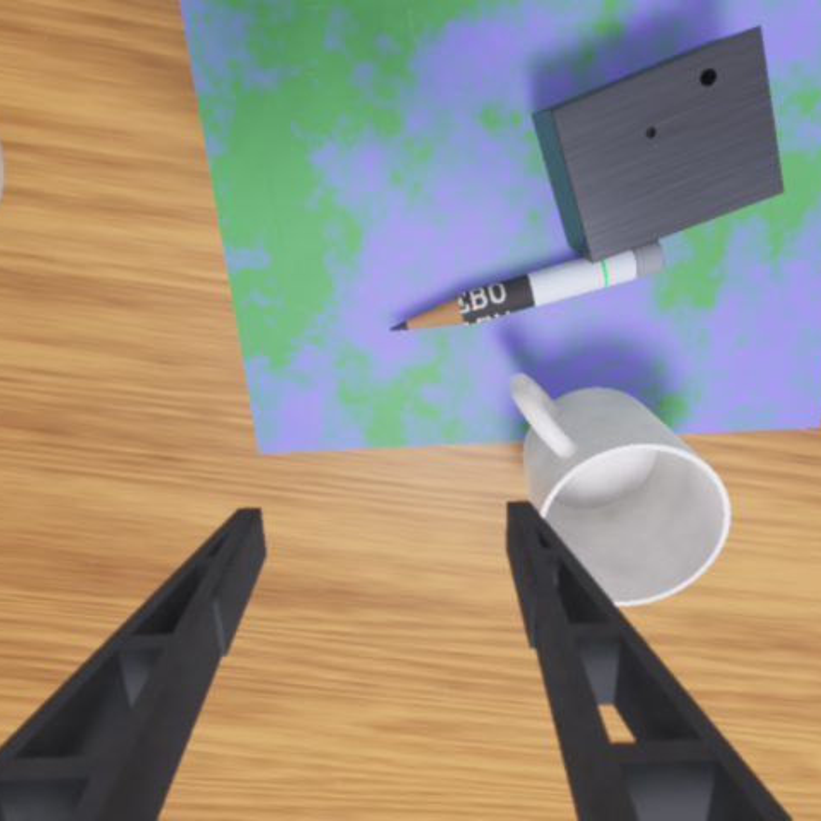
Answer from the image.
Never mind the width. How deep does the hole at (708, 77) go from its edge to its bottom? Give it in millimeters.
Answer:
12
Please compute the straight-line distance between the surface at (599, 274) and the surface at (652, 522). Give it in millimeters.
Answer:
147
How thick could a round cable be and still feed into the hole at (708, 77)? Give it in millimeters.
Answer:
7
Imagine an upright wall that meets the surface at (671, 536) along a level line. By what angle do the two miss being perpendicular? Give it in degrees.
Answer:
86
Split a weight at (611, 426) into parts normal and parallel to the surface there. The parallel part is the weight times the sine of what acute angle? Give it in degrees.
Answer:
86
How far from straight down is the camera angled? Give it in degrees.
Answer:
24
